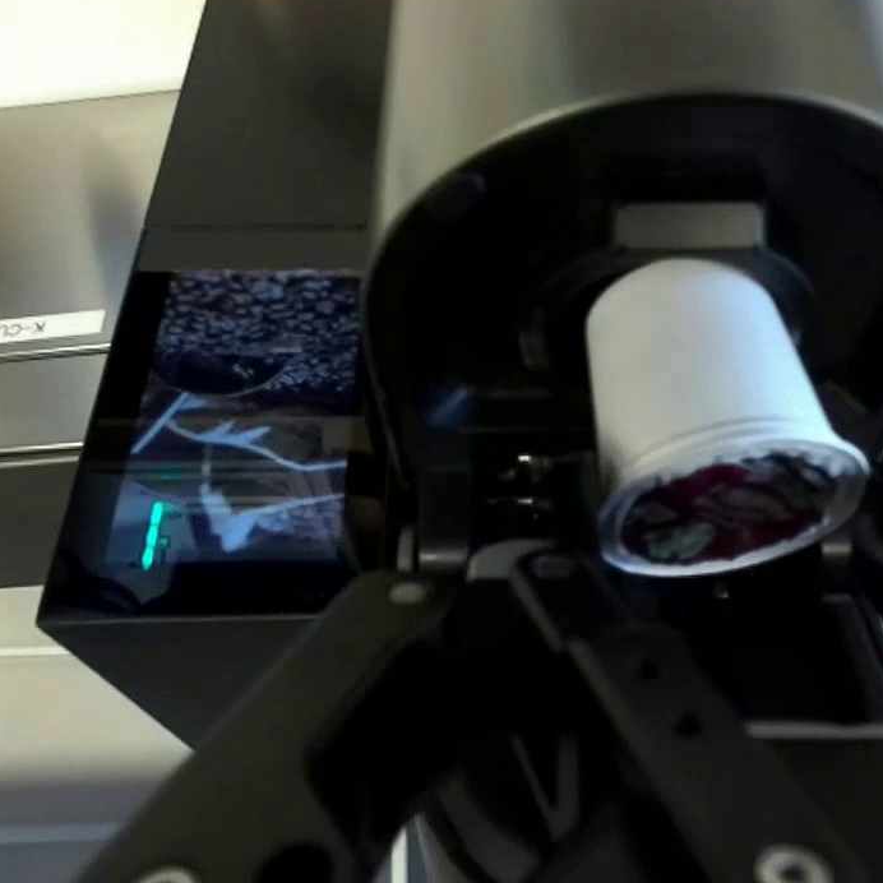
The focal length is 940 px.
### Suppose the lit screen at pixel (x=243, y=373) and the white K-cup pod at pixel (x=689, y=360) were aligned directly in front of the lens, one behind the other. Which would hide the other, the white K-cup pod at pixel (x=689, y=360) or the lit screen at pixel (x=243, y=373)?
The white K-cup pod.

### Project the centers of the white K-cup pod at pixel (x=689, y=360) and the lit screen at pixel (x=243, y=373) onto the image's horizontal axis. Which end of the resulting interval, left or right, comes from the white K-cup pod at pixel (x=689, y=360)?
Right.

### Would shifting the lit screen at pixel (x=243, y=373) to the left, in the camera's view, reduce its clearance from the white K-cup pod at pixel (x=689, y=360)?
No.

